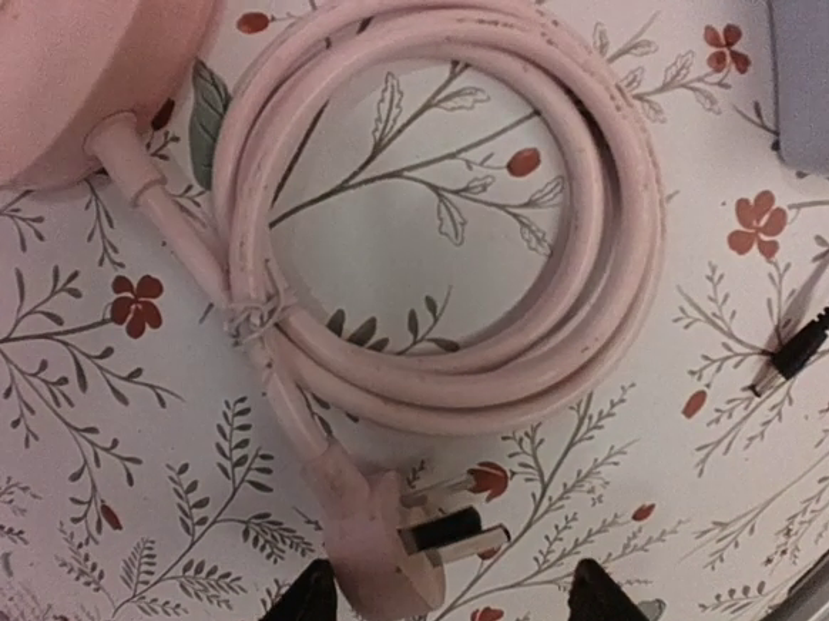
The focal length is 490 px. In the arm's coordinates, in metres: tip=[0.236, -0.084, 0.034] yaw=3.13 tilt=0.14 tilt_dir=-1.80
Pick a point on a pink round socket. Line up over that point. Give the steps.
Pink round socket: at (128, 74)
Spot straight below the gripper: (451, 541)
Error right in the picture ≈ -0.067 m
Error up in the picture ≈ 0.107 m
Picture right, in the arm's axes = (cos(yaw), sin(yaw)) = (cos(3.13), sin(3.13)) = (-1.000, 0.012)
Picture up, in the arm's axes = (-sin(yaw), cos(yaw)) = (-0.012, -1.000)
Move = error right · picture right + error up · picture up = -0.067 · (-1.000, 0.012) + 0.107 · (-0.012, -1.000) = (0.066, -0.108) m
Goal = tip + move = (0.236, -0.084) + (0.066, -0.108) = (0.302, -0.192) m
Length of the move = √(0.066² + (-0.108)²) = 0.127 m
Lined up already (within 0.02 m)? 0.127 ≥ 0.02, so no
